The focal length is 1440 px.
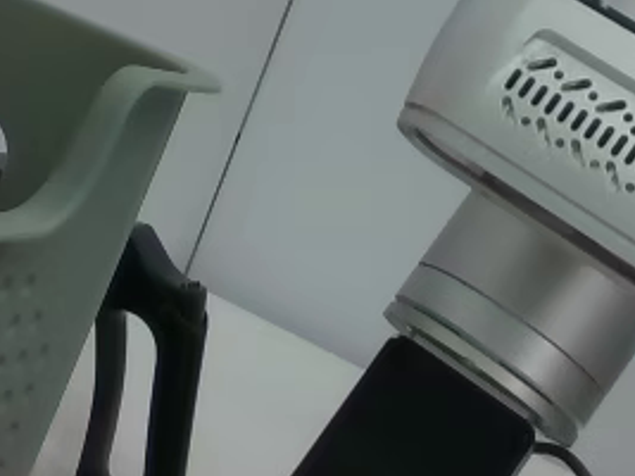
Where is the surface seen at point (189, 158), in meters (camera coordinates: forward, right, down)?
(0.933, -0.083, -0.051)

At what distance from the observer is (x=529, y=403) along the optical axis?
0.368 m

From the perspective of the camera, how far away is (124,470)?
2.000 feet

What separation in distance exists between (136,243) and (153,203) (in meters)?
0.409

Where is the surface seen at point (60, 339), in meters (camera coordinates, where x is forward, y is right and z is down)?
(0.354, -0.063, 0.025)

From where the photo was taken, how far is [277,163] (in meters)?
0.965

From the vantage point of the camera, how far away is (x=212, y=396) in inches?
30.08

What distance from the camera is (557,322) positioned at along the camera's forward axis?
369 millimetres

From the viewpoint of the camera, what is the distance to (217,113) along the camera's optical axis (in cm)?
94.2

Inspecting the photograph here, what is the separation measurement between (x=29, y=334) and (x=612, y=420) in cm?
61.1

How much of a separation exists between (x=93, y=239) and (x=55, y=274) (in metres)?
0.014

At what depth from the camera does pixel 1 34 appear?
1.352 feet

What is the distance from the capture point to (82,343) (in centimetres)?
36.7

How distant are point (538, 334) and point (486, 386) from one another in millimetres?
19

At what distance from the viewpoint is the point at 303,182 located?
959mm

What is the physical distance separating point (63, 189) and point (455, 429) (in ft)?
0.400

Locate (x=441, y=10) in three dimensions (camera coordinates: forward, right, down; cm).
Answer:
(92.1, 7.9, -14.5)
